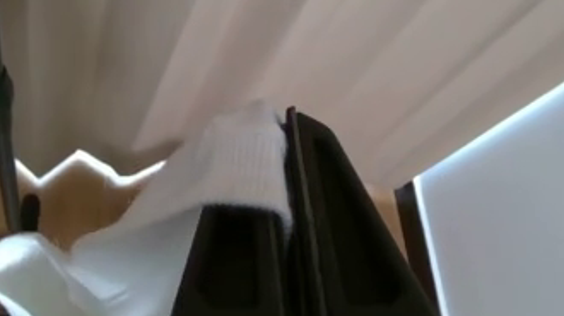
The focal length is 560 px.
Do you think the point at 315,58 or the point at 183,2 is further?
the point at 315,58

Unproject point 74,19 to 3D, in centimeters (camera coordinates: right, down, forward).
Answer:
(-32.5, -21.7, 85.2)

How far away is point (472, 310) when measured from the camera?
137.5 centimetres

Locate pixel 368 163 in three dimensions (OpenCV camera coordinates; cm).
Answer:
(22.2, 1.3, 148.1)

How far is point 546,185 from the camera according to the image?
1.21 m

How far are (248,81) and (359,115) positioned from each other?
296mm

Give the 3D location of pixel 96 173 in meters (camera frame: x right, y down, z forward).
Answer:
(-0.469, 0.039, 1.386)

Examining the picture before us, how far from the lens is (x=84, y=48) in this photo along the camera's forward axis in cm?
95.7

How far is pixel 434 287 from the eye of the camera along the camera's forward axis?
4.928 feet

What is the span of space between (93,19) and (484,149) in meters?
0.95

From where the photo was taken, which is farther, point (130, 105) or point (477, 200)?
point (477, 200)

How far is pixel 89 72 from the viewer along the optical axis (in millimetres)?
1042

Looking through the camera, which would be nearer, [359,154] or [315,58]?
[315,58]

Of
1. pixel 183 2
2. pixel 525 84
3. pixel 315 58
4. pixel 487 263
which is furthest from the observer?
pixel 487 263

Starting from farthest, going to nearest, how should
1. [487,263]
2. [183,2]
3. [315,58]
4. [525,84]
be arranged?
[487,263]
[525,84]
[315,58]
[183,2]

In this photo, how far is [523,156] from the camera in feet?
4.15

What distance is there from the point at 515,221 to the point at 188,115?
0.75 meters

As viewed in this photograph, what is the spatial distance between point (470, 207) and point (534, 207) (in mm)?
183

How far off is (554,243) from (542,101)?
0.972 ft

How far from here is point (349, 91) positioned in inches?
44.12

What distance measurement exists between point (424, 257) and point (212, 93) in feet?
2.60

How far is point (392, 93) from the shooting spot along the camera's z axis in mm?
1145

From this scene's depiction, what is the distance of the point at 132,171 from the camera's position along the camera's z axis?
1.37 meters
